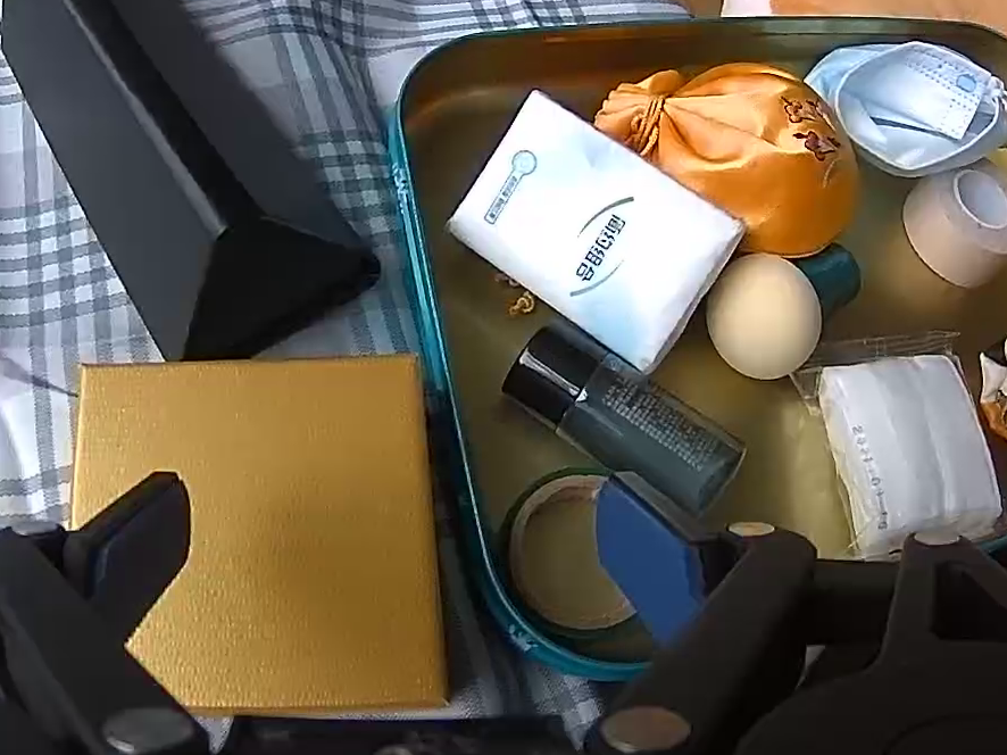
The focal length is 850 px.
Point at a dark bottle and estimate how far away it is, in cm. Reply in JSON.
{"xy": [631, 419], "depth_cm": 22.2}
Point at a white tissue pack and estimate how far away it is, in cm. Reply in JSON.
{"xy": [591, 231], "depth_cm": 23.5}
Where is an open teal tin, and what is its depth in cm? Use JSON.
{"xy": [415, 214], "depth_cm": 24.0}
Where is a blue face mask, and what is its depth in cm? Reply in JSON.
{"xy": [915, 100], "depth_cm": 26.7}
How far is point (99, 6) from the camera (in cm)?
22.4
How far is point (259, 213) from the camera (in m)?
0.193
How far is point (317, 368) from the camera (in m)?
0.201
